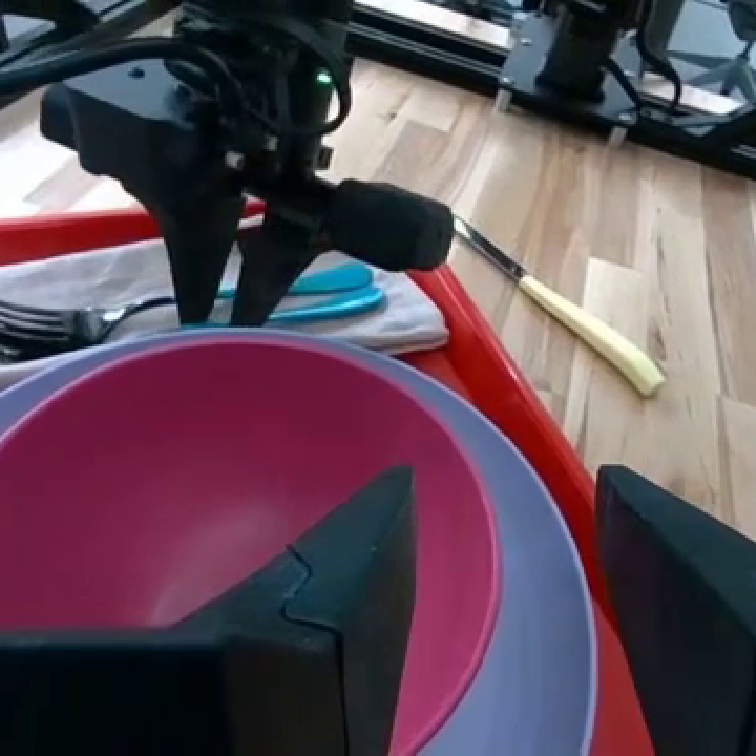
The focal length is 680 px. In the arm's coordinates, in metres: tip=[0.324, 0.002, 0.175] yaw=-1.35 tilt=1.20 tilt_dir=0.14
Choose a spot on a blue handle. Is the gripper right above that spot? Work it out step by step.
Blue handle: at (349, 282)
Where the gripper would land: (419, 727)
Gap right in the image ≈ -0.042 m
Gap up in the image ≈ 0.257 m
Image right, in the arm's axes = (cos(yaw), sin(yaw)) = (cos(-1.35), sin(-1.35)) = (0.219, -0.976)
Image up, in the arm's axes = (-sin(yaw), cos(yaw)) = (0.976, 0.219)
Move = gap right · image right + gap up · image up = -0.042 · (0.219, -0.976) + 0.257 · (0.976, 0.219) = (0.242, 0.097) m
New position = tip + move = (0.324, 0.002) + (0.242, 0.097) = (0.566, 0.099) m
Length of the move = √(0.242² + 0.097²) = 0.261 m
Lined up (within 0.02 m)? 0.261 ≥ 0.02, so no
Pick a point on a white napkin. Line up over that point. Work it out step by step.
White napkin: at (120, 274)
Where the gripper would land: (419, 727)
Gap right in the image ≈ -0.162 m
Gap up in the image ≈ 0.239 m
Image right, in the arm's axes = (cos(yaw), sin(yaw)) = (cos(-1.35), sin(-1.35)) = (0.219, -0.976)
Image up, in the arm's axes = (-sin(yaw), cos(yaw)) = (0.976, 0.219)
Move = gap right · image right + gap up · image up = -0.162 · (0.219, -0.976) + 0.239 · (0.976, 0.219) = (0.198, 0.210) m
New position = tip + move = (0.324, 0.002) + (0.198, 0.210) = (0.522, 0.212) m
Length of the move = √(0.198² + 0.210²) = 0.289 m
Already lined up (within 0.02 m)? 0.289 ≥ 0.02, so no
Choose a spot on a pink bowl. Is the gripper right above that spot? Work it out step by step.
Pink bowl: at (194, 452)
Where the gripper would land: (419, 727)
Gap right in the image ≈ -0.083 m
Gap up in the image ≈ 0.097 m
Image right, in the arm's axes = (cos(yaw), sin(yaw)) = (cos(-1.35), sin(-1.35)) = (0.219, -0.976)
Image up, in the arm's axes = (-sin(yaw), cos(yaw)) = (0.976, 0.219)
Move = gap right · image right + gap up · image up = -0.083 · (0.219, -0.976) + 0.097 · (0.976, 0.219) = (0.076, 0.102) m
New position = tip + move = (0.324, 0.002) + (0.076, 0.102) = (0.400, 0.104) m
Length of the move = √(0.076² + 0.102²) = 0.127 m
Lined up (within 0.02 m)? 0.127 ≥ 0.02, so no
